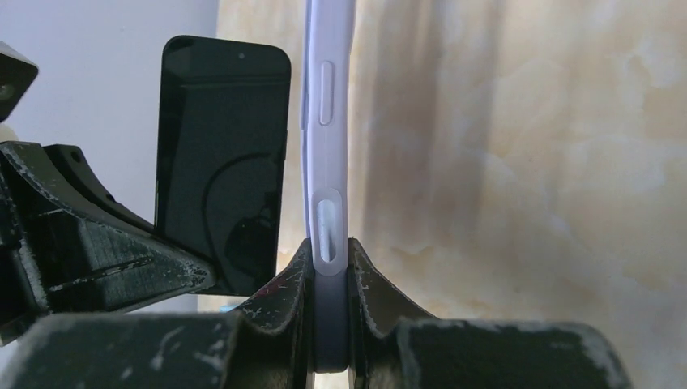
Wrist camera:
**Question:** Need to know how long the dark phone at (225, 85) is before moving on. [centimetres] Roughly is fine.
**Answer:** Around 14 cm long.

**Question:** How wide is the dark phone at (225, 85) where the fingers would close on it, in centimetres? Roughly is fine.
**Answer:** Maybe 7 cm.

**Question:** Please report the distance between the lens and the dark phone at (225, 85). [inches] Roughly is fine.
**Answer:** Approximately 7 in.

